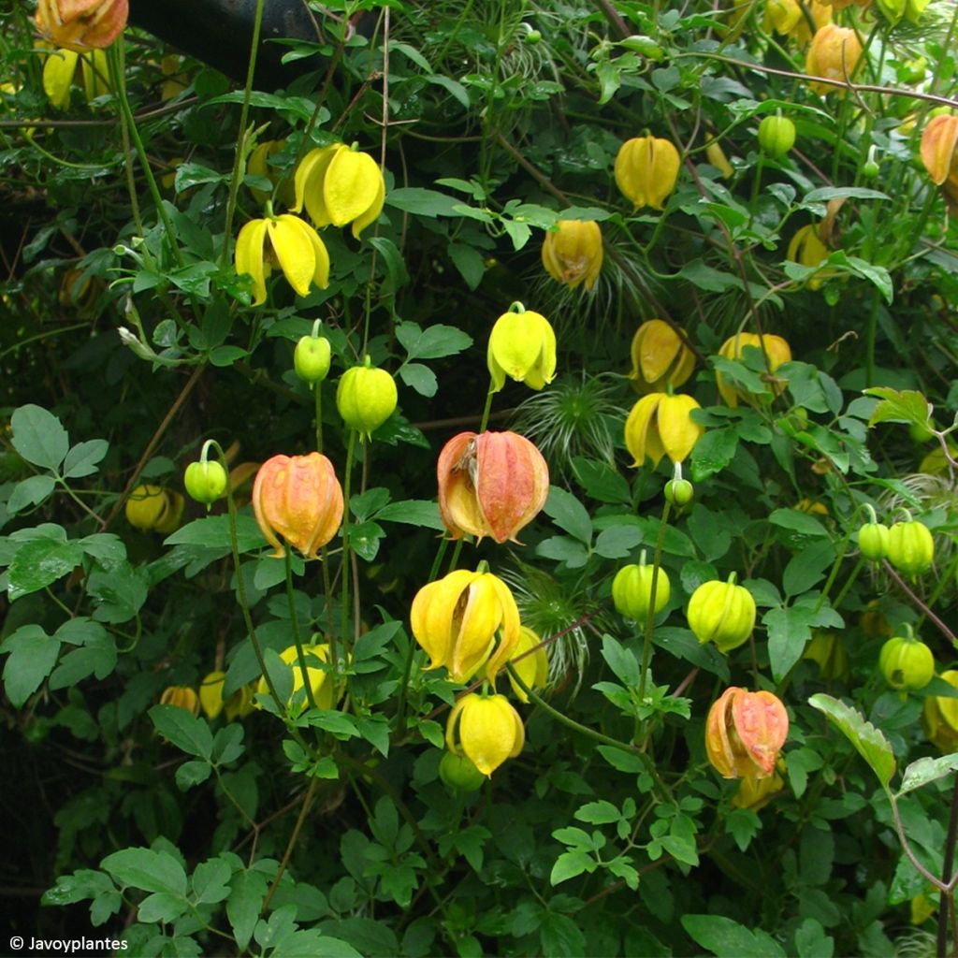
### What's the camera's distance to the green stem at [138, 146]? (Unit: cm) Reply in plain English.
The range from the camera to the green stem at [138, 146] is 58.0 cm.

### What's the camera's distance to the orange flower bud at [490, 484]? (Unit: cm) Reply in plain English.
The range from the camera to the orange flower bud at [490, 484] is 51.3 cm.

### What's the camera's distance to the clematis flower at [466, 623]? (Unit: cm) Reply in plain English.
The range from the camera to the clematis flower at [466, 623] is 51.1 cm.

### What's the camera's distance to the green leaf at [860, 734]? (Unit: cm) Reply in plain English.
The range from the camera to the green leaf at [860, 734] is 52.4 cm.

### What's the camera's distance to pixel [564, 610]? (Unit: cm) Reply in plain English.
The range from the camera to pixel [564, 610] is 66.2 cm.

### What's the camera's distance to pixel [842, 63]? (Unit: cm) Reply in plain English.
The range from the camera to pixel [842, 63] is 71.0 cm.

